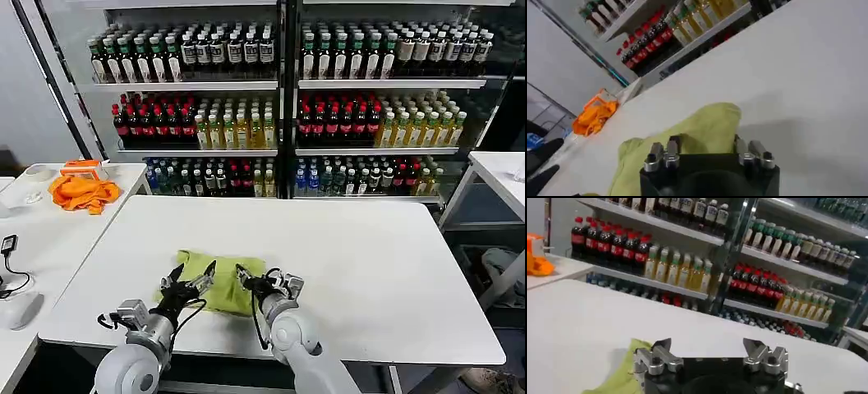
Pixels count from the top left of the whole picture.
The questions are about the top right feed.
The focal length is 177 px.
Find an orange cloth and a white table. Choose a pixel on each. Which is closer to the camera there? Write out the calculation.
Orange cloth: at (593, 117), depth ≈ 81.2 cm
White table: at (793, 80), depth ≈ 23.9 cm
Comparison: 23.9 < 81.2
Answer: white table
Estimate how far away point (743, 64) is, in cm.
35.2
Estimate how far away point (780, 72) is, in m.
0.27
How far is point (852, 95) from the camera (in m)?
0.17
